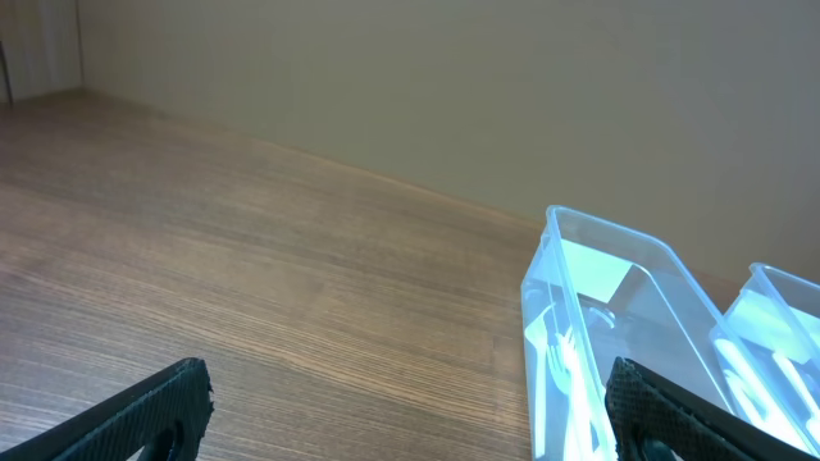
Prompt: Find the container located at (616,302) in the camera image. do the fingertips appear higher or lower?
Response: lower

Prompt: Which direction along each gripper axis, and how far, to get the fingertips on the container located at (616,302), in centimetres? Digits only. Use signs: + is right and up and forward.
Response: 23.2, -20.5, 31.4

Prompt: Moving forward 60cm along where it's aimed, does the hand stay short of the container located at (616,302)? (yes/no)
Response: no

